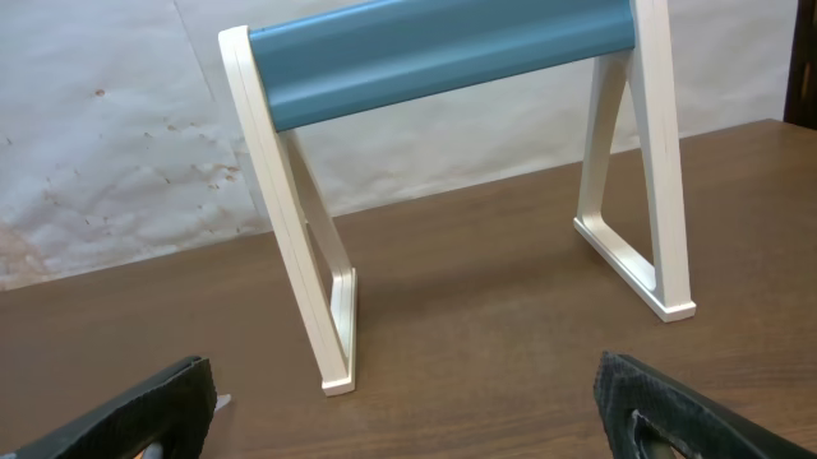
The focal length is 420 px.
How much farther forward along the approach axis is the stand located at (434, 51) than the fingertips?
24.3 cm
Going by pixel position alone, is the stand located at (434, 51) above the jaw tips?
yes
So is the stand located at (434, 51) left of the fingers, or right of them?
right
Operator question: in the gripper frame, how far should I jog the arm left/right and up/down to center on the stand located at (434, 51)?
right: 1.5 cm and up: 4.7 cm
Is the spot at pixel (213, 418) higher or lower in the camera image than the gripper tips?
lower
